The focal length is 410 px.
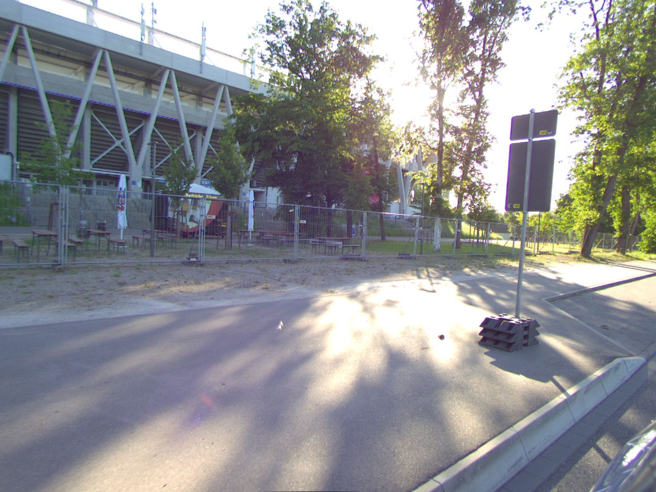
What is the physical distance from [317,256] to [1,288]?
11271 millimetres

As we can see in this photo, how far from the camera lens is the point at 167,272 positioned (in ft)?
32.4

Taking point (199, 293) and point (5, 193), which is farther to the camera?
point (5, 193)

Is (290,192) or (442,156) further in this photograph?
(290,192)

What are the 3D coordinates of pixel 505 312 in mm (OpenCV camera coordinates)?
(3315, 1189, 7752)

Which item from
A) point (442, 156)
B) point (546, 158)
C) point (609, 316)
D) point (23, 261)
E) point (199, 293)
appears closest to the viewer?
point (546, 158)

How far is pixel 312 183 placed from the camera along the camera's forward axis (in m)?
29.6

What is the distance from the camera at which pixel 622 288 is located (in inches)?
505

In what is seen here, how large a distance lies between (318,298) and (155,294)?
3.03 metres

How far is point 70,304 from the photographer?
6.14m

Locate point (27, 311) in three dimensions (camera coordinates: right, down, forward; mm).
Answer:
(-4204, 881, 5548)

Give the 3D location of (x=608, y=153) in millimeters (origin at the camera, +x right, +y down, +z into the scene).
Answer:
(20067, -6344, 29862)

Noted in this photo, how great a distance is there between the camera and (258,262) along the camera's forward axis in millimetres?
13545

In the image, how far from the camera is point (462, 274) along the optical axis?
13.2 metres

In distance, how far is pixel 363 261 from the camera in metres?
15.5

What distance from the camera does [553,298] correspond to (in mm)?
10006

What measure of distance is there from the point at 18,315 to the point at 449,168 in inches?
1159

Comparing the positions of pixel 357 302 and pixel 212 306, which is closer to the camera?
pixel 212 306

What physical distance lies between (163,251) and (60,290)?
9272 millimetres

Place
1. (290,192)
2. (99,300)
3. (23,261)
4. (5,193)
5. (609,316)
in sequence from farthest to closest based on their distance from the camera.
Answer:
(5,193) > (290,192) > (23,261) > (609,316) > (99,300)

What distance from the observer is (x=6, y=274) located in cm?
839

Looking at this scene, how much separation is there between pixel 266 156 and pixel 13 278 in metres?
21.7

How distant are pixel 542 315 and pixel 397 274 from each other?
502cm
